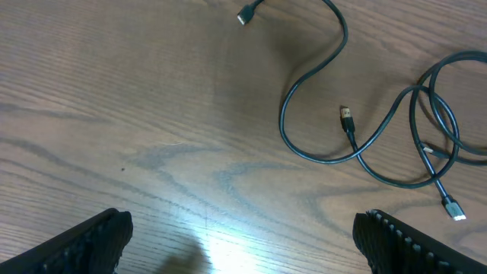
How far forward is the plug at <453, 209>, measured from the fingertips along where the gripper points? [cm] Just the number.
17.0
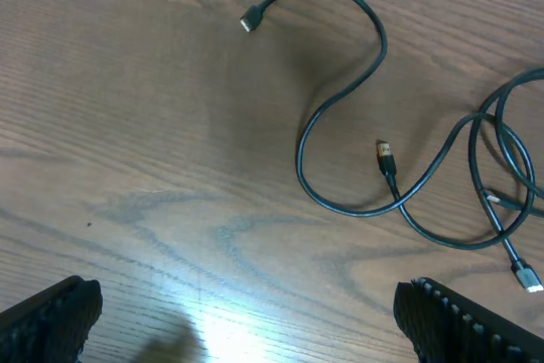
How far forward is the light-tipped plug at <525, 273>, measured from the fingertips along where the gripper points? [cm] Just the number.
17.2
